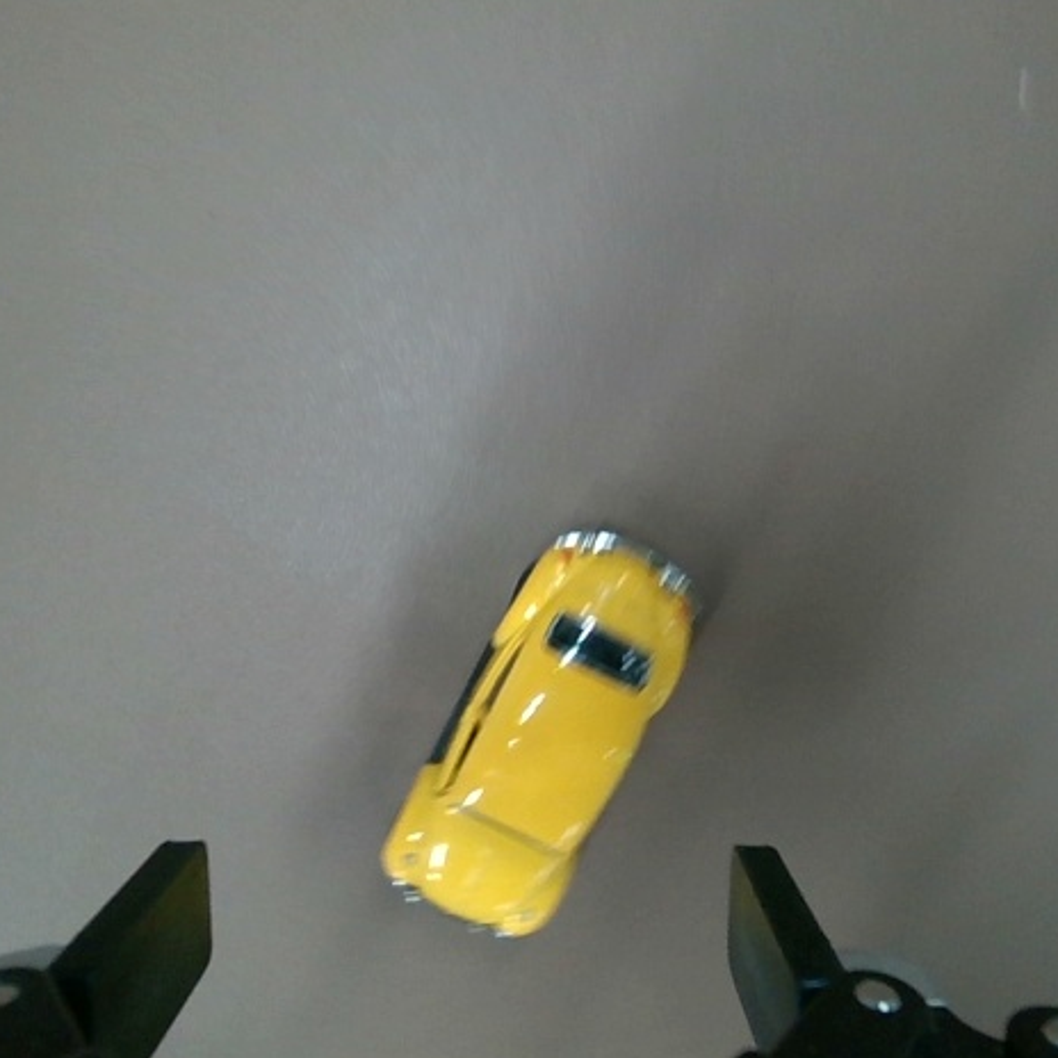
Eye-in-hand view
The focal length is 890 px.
**Please report the distance between the lens and the yellow beetle car.
Options: 0.212 m | 0.498 m | 0.325 m**
0.212 m

**the yellow beetle car, width
Options: 0.044 m | 0.081 m**
0.044 m

**Whats the length of the yellow beetle car
Options: 0.186 m | 0.105 m | 0.059 m**
0.105 m

